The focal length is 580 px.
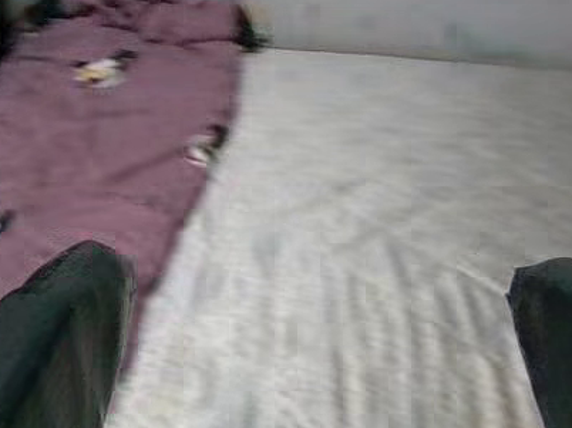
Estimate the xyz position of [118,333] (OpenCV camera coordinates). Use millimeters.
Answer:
(-27, 19, 92)

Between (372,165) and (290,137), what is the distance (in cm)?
14.5

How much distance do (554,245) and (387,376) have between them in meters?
0.33

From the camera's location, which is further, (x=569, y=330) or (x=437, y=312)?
(x=437, y=312)

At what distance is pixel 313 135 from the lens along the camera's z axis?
938 mm

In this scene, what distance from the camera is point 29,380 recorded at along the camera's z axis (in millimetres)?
60

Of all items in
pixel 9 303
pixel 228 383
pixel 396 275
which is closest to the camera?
pixel 9 303

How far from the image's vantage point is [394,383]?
528 mm

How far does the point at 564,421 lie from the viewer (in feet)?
0.28

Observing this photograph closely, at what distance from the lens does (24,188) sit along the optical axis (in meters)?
0.74

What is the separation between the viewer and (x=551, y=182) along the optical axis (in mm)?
857

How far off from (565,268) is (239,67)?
1.09 meters

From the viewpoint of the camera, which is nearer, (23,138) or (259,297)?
(259,297)

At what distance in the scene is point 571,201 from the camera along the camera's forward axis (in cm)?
81.9

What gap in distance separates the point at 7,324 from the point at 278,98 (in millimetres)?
1003

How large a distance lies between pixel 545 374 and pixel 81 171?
0.74m

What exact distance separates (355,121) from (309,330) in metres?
0.50

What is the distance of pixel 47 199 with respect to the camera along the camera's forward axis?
70.4cm

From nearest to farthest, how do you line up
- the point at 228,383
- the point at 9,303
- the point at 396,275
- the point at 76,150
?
the point at 9,303
the point at 228,383
the point at 396,275
the point at 76,150

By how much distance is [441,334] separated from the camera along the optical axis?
0.58 metres

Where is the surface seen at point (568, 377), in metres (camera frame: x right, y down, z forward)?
(0.041, 0.024, 0.084)

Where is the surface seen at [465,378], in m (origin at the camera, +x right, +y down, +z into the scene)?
(0.170, 0.156, 0.539)

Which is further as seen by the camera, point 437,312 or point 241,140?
point 241,140
